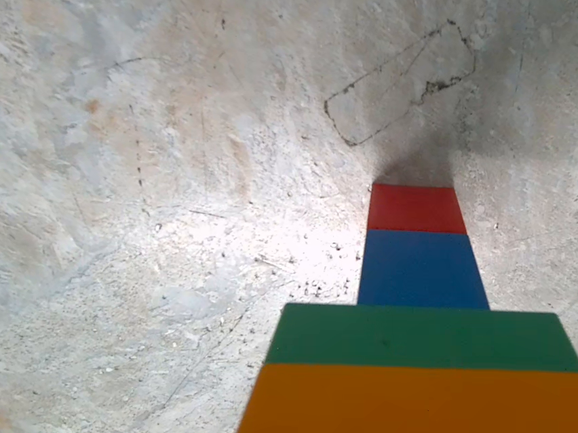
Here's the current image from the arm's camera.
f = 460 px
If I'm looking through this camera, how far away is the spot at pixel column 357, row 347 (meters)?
approximately 0.089m
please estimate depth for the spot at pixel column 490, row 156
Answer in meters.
approximately 0.159m
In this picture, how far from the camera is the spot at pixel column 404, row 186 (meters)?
approximately 0.168m
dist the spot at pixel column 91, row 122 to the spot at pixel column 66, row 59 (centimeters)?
approximately 2.0cm
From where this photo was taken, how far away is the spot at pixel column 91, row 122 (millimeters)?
approximately 187mm
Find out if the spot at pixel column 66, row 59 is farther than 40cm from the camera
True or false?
false
